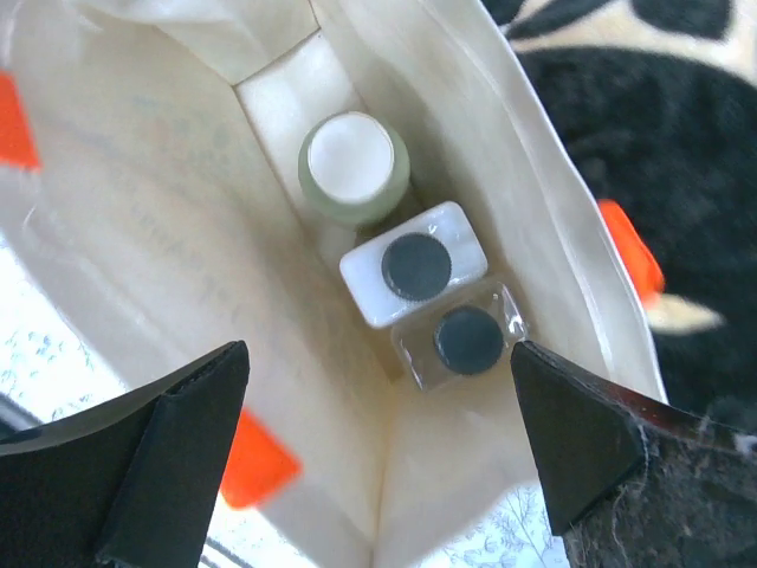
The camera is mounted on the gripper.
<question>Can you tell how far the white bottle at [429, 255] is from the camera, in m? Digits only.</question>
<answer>0.235</answer>
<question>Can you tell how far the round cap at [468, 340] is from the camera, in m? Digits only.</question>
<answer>0.240</answer>
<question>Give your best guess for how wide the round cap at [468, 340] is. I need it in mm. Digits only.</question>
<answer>35</answer>
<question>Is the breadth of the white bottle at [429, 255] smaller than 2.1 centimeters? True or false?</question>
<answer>false</answer>
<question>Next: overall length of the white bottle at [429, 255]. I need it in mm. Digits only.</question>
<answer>73</answer>
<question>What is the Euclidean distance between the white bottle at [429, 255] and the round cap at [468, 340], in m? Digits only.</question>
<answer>0.048</answer>
